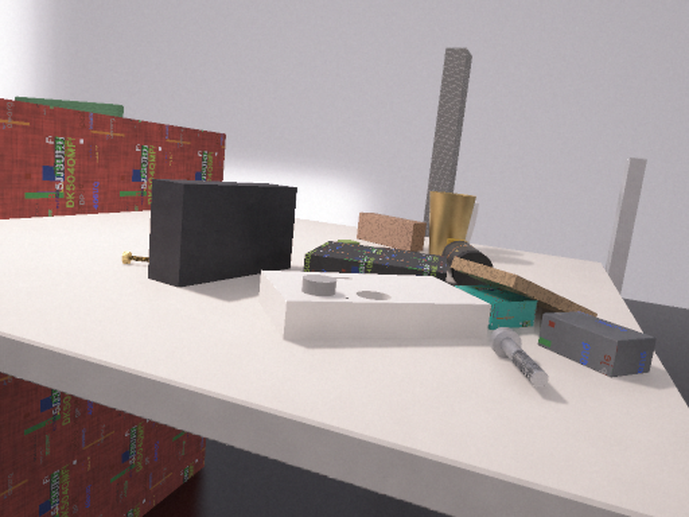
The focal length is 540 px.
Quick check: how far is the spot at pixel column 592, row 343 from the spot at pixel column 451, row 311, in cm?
around 11 centimeters
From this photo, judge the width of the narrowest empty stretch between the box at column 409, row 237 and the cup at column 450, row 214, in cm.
around 1 centimeter
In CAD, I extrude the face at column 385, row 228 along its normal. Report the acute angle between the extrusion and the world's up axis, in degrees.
around 90°
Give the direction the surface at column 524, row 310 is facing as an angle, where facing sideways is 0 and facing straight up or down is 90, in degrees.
around 0°
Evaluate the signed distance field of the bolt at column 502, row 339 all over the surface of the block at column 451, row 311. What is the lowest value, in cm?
around 3 centimeters
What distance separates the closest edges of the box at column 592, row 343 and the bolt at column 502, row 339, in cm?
around 4 centimeters
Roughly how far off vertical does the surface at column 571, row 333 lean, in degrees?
around 1°
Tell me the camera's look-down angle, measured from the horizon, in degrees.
around 10°
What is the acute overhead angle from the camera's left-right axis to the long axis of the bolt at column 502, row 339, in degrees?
around 89°
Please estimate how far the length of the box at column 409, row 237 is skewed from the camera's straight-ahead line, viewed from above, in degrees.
around 44°
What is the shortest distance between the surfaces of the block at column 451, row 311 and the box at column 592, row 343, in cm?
around 4 centimeters
